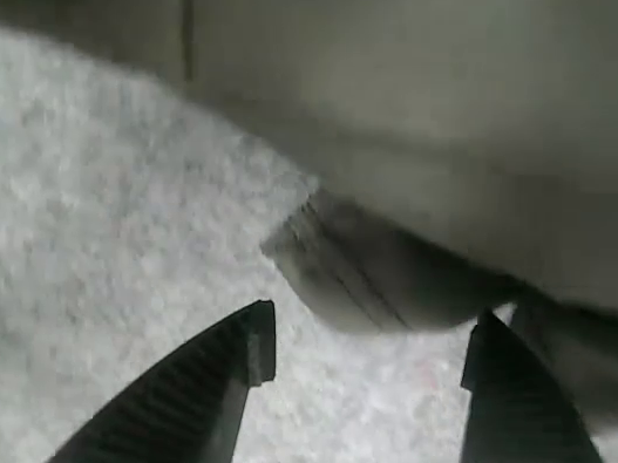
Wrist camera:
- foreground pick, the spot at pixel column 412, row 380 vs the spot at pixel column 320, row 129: The spot at pixel column 320, row 129
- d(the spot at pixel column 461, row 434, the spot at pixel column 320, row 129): 11.5 centimeters
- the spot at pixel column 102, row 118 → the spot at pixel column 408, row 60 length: 8.3 centimeters
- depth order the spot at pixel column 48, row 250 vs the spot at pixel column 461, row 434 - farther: The spot at pixel column 461, row 434
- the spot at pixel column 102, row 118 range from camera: 14.2 centimeters
